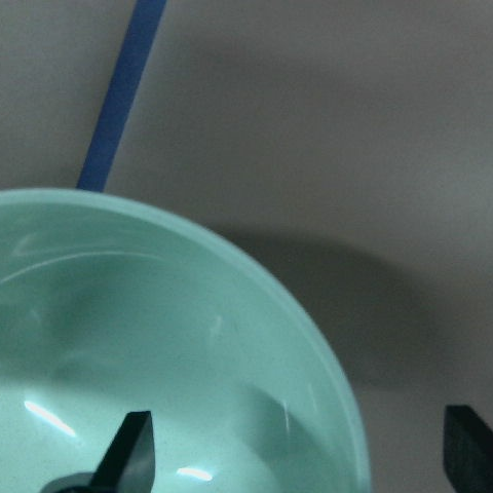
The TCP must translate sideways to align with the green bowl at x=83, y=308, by 8.0cm to the left.
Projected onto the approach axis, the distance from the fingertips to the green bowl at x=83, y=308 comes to 2.7cm.
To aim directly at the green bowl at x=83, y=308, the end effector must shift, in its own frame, up.
